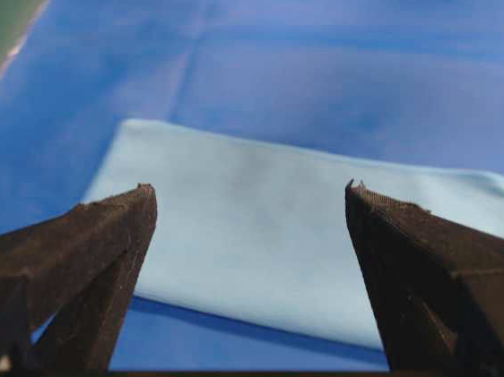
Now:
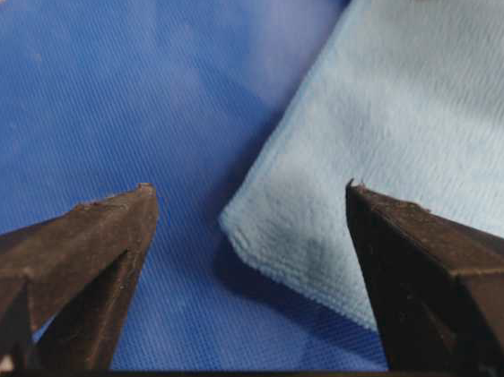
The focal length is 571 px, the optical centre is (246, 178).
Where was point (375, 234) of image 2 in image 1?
on the gripper
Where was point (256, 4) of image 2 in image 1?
[63, 164]
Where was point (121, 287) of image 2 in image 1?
on the gripper
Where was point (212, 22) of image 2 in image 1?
[41, 176]
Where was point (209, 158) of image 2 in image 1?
hidden
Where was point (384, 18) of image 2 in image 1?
[126, 159]
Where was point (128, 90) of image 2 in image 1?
out of view
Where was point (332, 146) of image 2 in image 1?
hidden
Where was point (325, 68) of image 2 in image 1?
[98, 186]
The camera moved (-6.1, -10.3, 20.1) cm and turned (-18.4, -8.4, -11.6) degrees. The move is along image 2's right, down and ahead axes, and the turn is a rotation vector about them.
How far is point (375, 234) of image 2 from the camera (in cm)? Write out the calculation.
Match in image 1: it moves with the camera, so can't triangulate
Estimated depth ≈ 12.8 cm
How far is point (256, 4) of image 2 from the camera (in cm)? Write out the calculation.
Match in image 1: (63, 164)
Lens distortion: small
Without the rotation = (63, 164) rotated by (18.4, 8.4, 11.6) degrees = (168, -53)
Shift in x = 168 - 256 = -88 px
Pixels from centre = 168 - 246 = -78 px
Depth = (focal length * move right - pixels from centre * move ahead) / shift = (571 * (-6.1) - (-78) * 20.1) / (-88) = (-3483.1 - (-1567.8)) / (-88) = -1915.3 / (-88) = 21.8 cm
